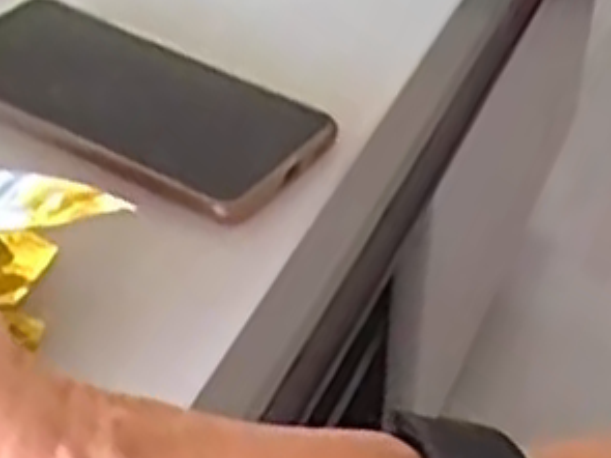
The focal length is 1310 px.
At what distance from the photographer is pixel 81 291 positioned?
0.475 m

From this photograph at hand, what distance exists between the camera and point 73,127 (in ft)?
1.784

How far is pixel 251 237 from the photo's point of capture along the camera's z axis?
0.507 meters

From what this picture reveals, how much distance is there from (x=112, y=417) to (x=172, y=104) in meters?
0.297

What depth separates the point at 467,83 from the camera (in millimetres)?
705

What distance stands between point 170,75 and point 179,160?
0.057m

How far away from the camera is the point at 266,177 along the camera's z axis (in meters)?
0.522

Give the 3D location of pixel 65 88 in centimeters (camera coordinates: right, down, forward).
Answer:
(-9.8, -5.8, 56.1)

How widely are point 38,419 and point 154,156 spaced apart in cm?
27.9

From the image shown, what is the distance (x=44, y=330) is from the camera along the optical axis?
1.516ft

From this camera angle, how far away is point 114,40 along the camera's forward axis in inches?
23.11

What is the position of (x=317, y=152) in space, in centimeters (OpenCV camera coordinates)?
(0.5, -3.1, 54.3)

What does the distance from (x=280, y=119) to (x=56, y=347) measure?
142 mm

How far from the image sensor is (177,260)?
0.492 meters

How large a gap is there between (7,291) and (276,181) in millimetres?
112

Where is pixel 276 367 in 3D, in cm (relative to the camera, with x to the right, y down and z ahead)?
(-1.3, 6.1, 58.2)

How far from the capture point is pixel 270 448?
275 mm
